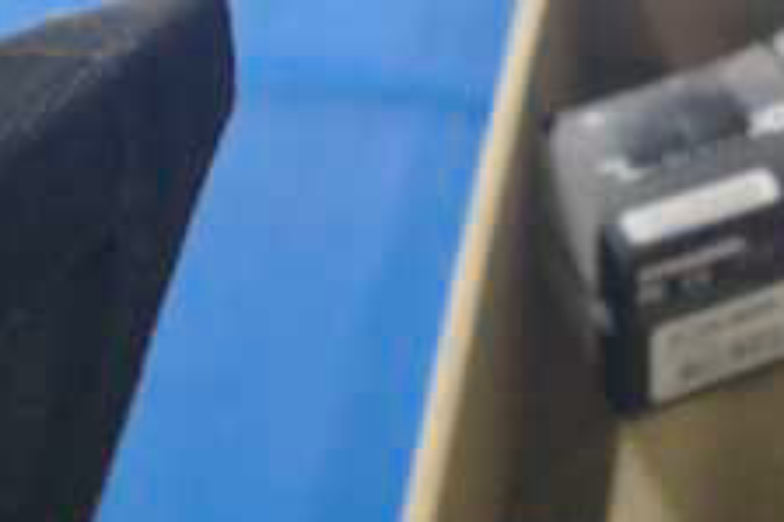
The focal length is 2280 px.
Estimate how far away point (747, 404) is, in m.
0.503
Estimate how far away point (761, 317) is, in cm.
49.5
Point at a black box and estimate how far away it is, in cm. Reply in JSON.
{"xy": [712, 261], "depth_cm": 47.8}
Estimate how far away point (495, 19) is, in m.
0.606
